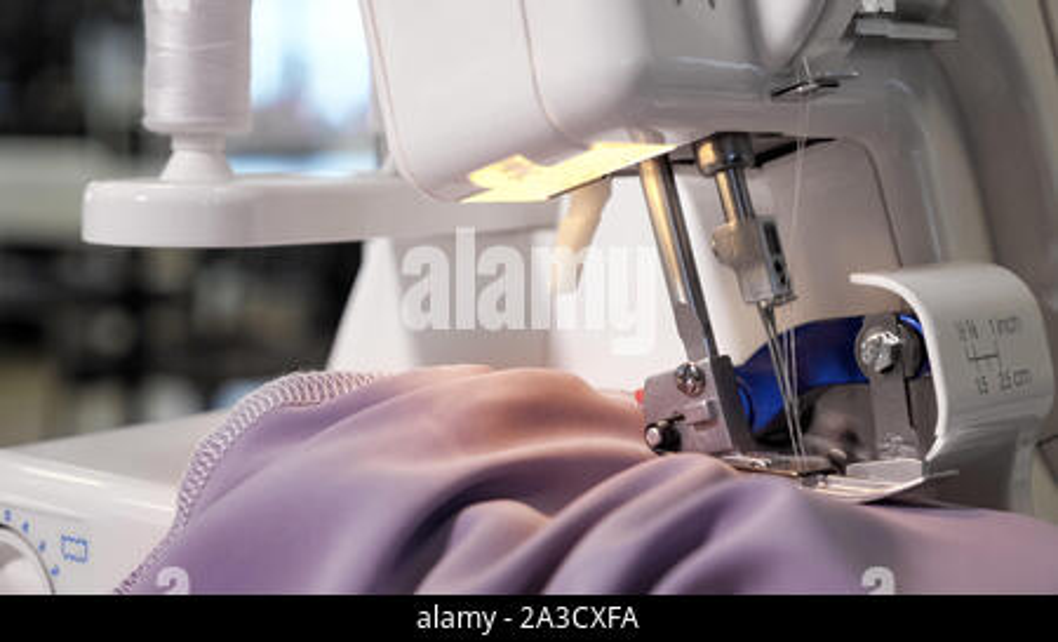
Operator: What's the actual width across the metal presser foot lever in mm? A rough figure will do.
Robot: 19
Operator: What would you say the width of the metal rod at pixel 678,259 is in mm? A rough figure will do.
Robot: 8
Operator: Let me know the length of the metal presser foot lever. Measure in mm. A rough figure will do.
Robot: 74
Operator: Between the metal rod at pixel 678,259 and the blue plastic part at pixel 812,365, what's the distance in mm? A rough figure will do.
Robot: 51
